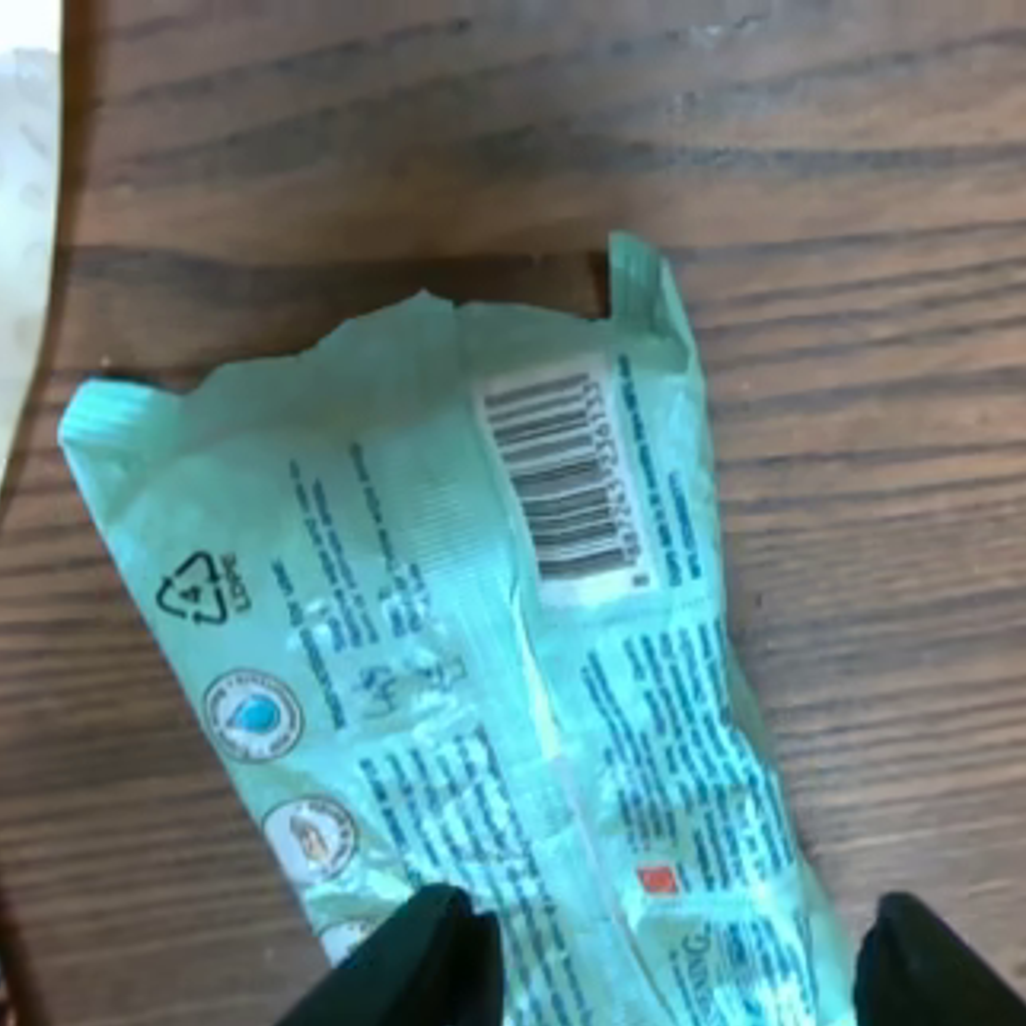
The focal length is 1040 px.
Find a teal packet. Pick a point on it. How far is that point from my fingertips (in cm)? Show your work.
Where the fingertips would meet: at (656, 942), depth ~ 9.5 cm
Teal packet: at (403, 514), depth ~ 12.1 cm
Forward = object depth - fingertip depth = 12.1 - 9.5 = 2.6 cm
Right of the fingertips ~ -3.0 cm
Down from the fingertips ~ -4.1 cm
Distance = sqrt(forward**2 + right**2 + down**2) = sqrt(2.6**2 + (-3.0)**2 + (-4.1)**2) = 5.7 cm
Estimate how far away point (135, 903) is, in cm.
16.5
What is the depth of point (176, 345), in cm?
13.5
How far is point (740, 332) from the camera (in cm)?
14.3
